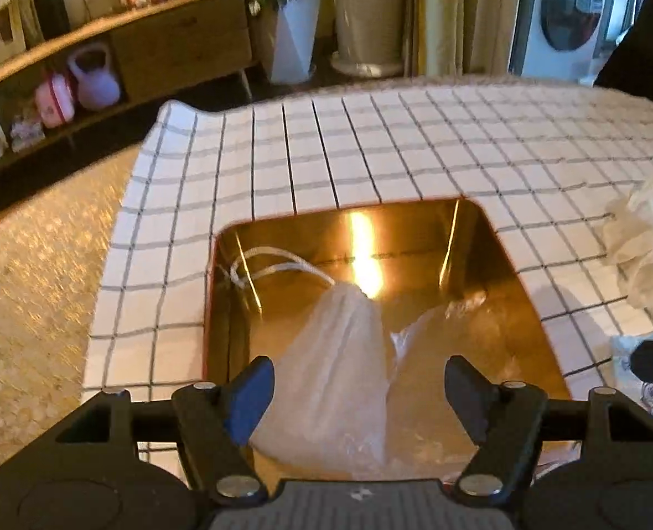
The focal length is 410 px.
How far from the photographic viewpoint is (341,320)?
0.250m

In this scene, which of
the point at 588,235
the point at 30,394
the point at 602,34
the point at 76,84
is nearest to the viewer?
the point at 30,394

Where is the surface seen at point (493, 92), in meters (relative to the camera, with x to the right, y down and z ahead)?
(0.241, -0.255, 0.534)

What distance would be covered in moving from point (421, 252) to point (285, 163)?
0.190m

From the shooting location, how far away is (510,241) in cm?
33.5

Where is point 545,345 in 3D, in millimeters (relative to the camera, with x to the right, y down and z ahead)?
(120, 45, 204)

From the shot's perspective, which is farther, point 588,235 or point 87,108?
point 87,108

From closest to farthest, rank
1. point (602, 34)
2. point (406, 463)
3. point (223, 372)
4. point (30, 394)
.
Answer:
point (406, 463), point (223, 372), point (30, 394), point (602, 34)

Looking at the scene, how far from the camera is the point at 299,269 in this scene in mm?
314

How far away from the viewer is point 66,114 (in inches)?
50.76

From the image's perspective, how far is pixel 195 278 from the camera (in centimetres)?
33.2

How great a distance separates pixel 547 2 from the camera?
4.523ft

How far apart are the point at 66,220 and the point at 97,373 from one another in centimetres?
22.9

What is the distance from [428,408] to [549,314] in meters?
0.127

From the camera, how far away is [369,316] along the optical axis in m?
0.258

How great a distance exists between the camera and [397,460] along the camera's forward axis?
8.50 inches

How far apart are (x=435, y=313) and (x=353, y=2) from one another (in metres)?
1.624

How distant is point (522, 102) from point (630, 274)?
33.4 centimetres

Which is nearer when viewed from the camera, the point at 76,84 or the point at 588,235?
the point at 588,235

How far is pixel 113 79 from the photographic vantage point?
1292 millimetres

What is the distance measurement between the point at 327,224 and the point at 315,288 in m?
0.052

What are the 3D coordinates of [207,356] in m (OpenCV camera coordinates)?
(-0.065, 0.049, 0.215)

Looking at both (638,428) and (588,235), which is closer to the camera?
(638,428)
